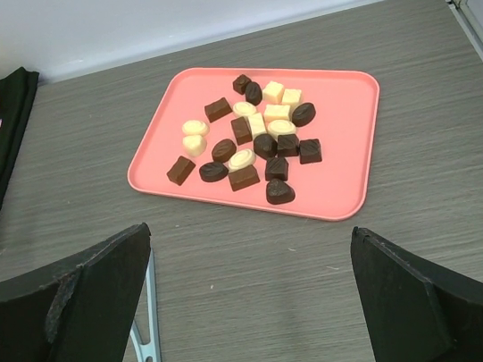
How far apart are the jaw tips and the chocolate at x=182, y=168 in cm? Return JSON.
Answer: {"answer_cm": 31.1}
Would the gripper still be short of the pink tray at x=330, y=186 after advancing 10 cm in the direction it points? Return JSON.
Answer: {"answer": true}
Do we move right or left to line up with the pink tray? Return JSON.
Answer: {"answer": "right"}
